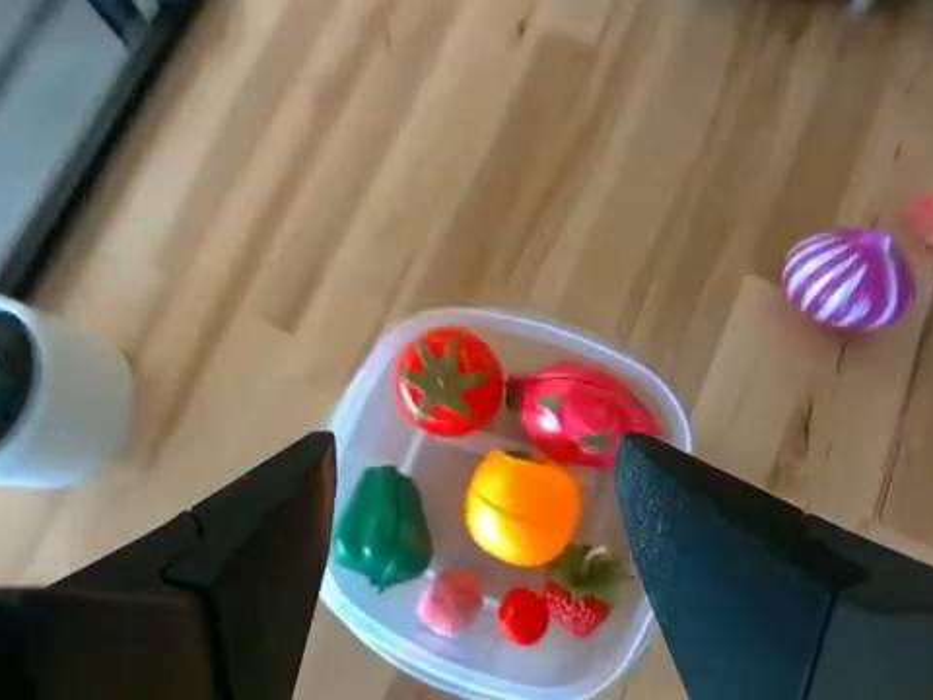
Prompt: Suppose the green pepper at pixel x=383, y=525 is moved to where the strawberry at pixel x=582, y=592 now sits. Which way does it go in the image, right or left?
Response: right

Prompt: After turning the printed photo 360 degrees, which side of the green pepper at pixel x=383, y=525 is the orange-yellow fruit at pixel x=523, y=498 on, left or right?
Response: right

